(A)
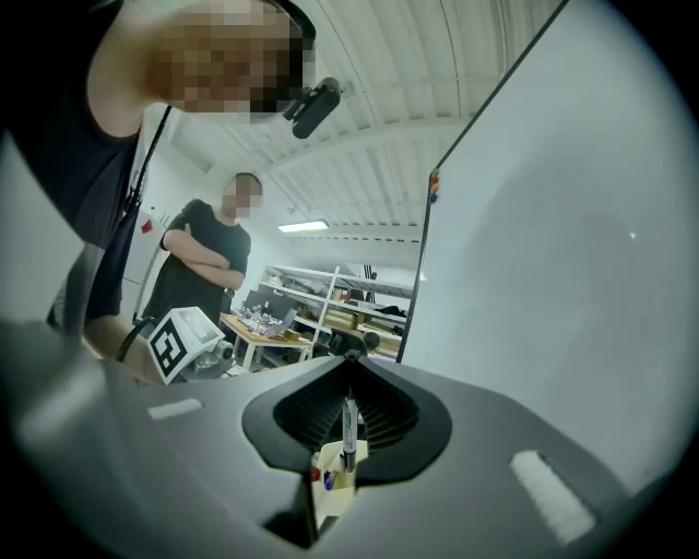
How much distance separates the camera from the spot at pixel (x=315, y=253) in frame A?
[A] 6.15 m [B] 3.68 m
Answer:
[B]
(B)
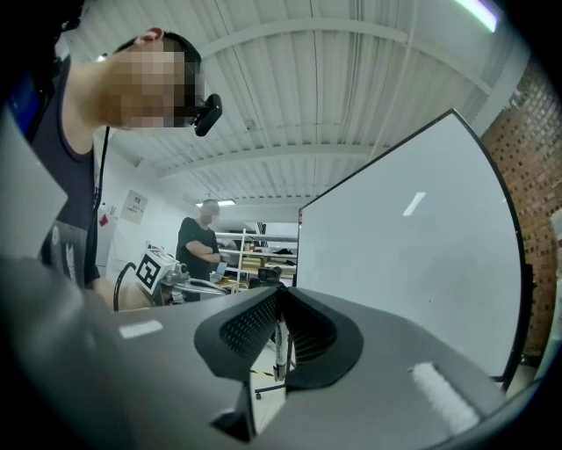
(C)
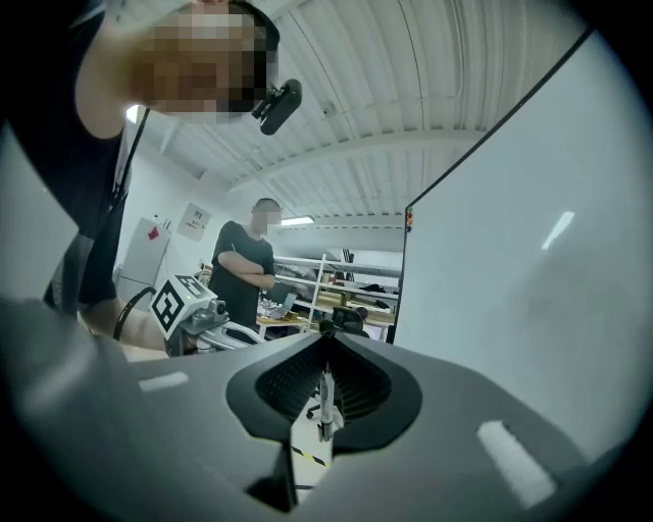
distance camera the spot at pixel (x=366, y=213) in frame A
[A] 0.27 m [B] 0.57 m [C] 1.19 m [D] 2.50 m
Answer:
[D]
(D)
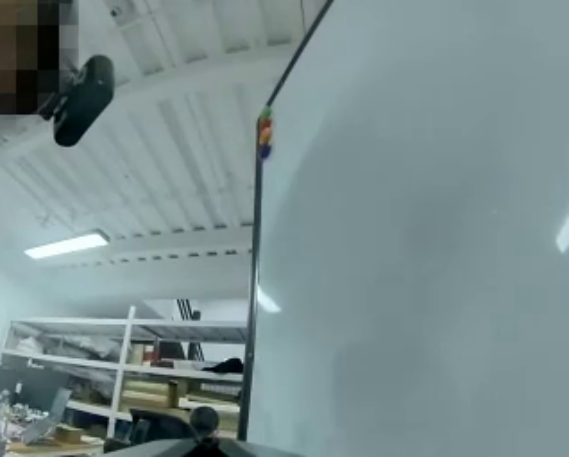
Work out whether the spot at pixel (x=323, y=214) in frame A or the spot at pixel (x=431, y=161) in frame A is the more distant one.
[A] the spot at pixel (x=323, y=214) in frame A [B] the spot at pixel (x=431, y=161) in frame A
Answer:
[A]
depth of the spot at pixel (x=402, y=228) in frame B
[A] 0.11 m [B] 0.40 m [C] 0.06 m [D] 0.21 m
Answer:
[B]
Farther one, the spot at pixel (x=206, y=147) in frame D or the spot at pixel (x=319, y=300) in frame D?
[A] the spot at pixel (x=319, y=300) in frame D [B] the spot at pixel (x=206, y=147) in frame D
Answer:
[B]
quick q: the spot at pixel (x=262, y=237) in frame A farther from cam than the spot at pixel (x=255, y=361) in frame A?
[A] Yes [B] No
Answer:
[A]
